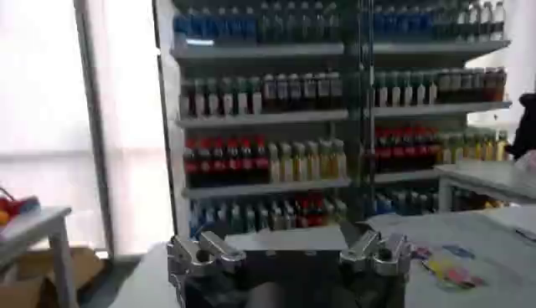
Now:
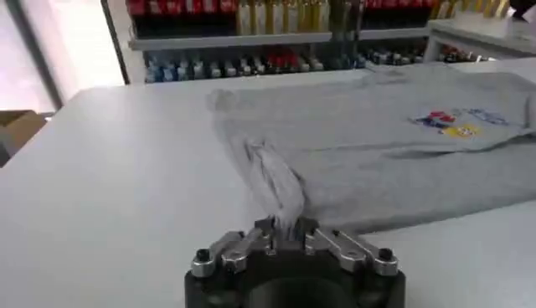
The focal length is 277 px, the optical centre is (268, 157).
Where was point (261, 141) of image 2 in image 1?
hidden
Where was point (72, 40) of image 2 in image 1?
[134, 187]
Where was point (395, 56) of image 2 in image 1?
[413, 194]
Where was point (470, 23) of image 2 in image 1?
[472, 168]
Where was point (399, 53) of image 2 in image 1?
[417, 192]
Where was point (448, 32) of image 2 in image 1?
[455, 177]
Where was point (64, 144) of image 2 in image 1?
[143, 295]
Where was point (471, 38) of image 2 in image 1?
[475, 182]
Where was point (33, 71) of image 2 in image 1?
[98, 212]
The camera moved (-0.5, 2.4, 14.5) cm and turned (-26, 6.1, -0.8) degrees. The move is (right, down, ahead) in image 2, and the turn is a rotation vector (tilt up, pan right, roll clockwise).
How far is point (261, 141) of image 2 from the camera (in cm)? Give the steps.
Same point in image 1: hidden, so can't triangulate
Depth by eye ≈ 34.5 cm
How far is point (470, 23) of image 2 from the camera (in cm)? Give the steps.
Same point in image 1: (472, 168)
Lens distortion: small
Without the rotation = (472, 168) rotated by (26, -6.1, 0.8) degrees = (445, 42)
Parallax in x = 445 - 470 = -25 px
Pixels from centre = 445 - 268 = 177 px
Depth = (focal length × move right - pixels from centre × move ahead) / parallax = (277 × (-0.5) - 177 × 14.5) / (-25) = (-138.5 - 2566.5) / (-25) = -2705 / (-25) = 108.2 cm
